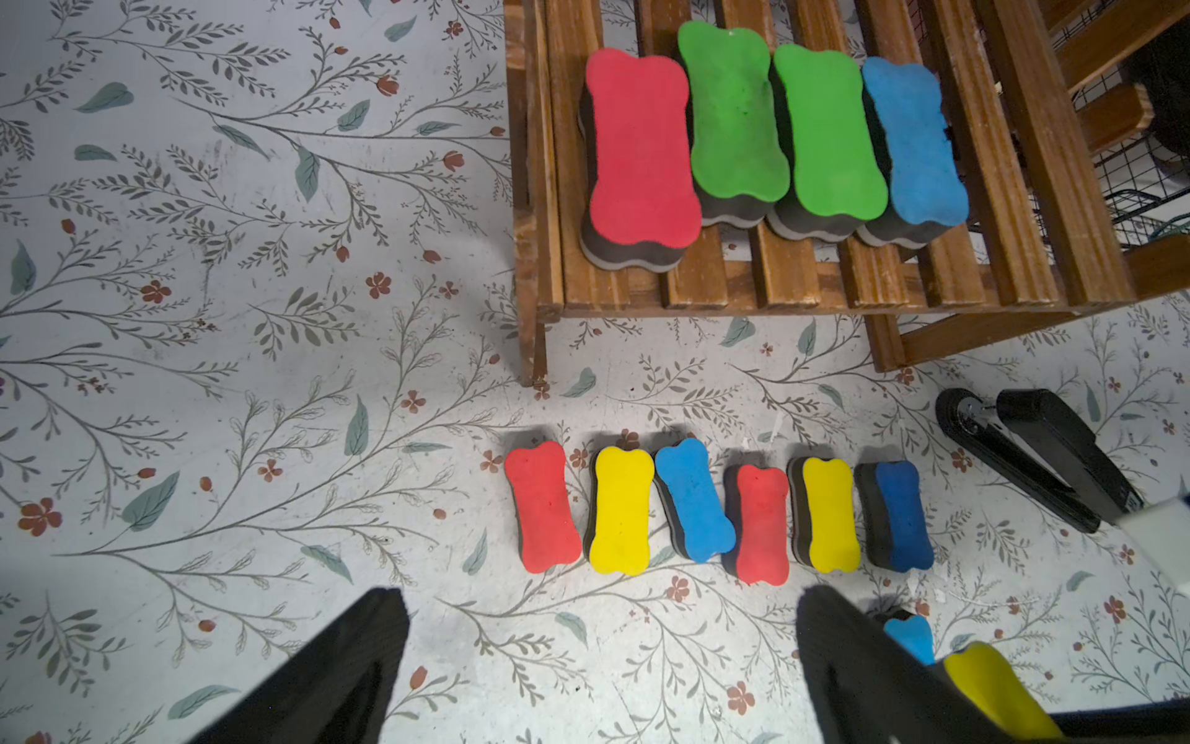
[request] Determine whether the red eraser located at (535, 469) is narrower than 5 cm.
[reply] yes
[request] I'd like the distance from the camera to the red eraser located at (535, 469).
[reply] 25.5 cm, roughly.
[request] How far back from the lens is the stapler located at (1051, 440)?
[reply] It's 29.1 cm away.
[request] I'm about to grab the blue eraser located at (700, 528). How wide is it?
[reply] 3.5 cm, roughly.
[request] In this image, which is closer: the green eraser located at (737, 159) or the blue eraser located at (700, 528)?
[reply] Closer: the green eraser
